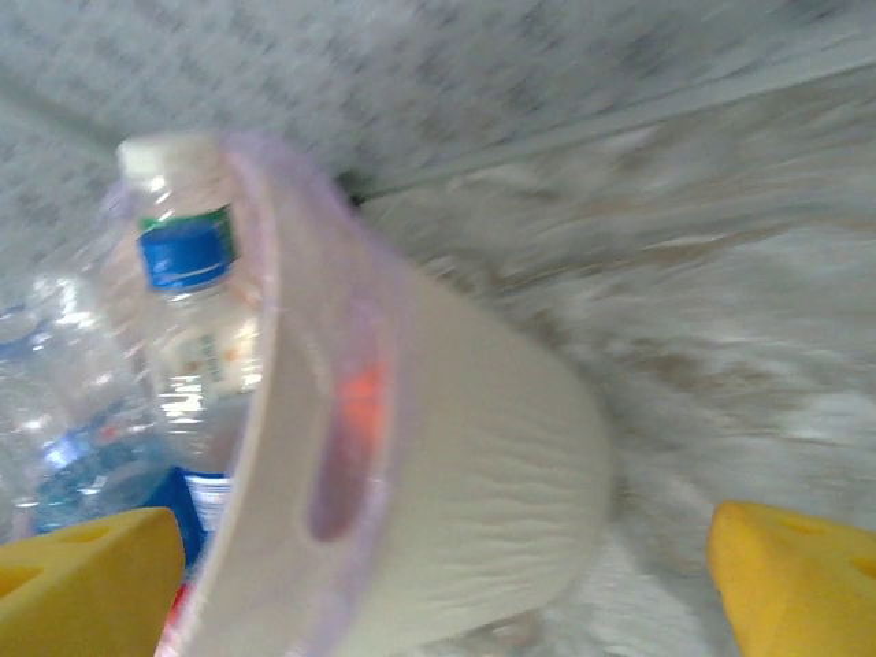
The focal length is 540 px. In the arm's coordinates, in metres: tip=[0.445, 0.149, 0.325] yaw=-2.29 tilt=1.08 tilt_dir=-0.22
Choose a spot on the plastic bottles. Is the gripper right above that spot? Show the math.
Plastic bottles: at (178, 315)
Going straight down, the gripper lands at: (804, 558)
Gap right in the picture: about -0.137 m
Gap up in the picture: about 0.090 m
Picture right, in the arm's axes = (cos(yaw), sin(yaw)) = (cos(-2.29), sin(-2.29)) = (-0.659, -0.752)
Picture up, in the arm's axes = (-sin(yaw), cos(yaw)) = (0.752, -0.659)
Move = gap right * picture right + gap up * picture up = -0.137 * (-0.659, -0.752) + 0.090 * (0.752, -0.659) = (0.158, 0.044) m
New position = tip + move = (0.445, 0.149) + (0.158, 0.044) = (0.603, 0.193) m
Distance to move = sqrt(0.158^2 + 0.044^2) = 0.164 m
Lined up (within 0.02 m)? 0.164 >= 0.02, so no
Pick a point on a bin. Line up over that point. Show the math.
Bin: at (466, 466)
Going straight down, the gripper lands at: (804, 558)
Gap right in the picture: about -0.087 m
Gap up in the picture: about 0.039 m
Picture right, in the arm's axes = (cos(yaw), sin(yaw)) = (cos(-2.29), sin(-2.29)) = (-0.659, -0.752)
Picture up, in the arm's axes = (-sin(yaw), cos(yaw)) = (0.752, -0.659)
Move = gap right * picture right + gap up * picture up = -0.087 * (-0.659, -0.752) + 0.039 * (0.752, -0.659) = (0.087, 0.040) m
New position = tip + move = (0.445, 0.149) + (0.087, 0.040) = (0.532, 0.189) m
Distance to move = sqrt(0.087^2 + 0.040^2) = 0.096 m
Lined up before the move (within 0.02 m)? 0.096 >= 0.02, so no
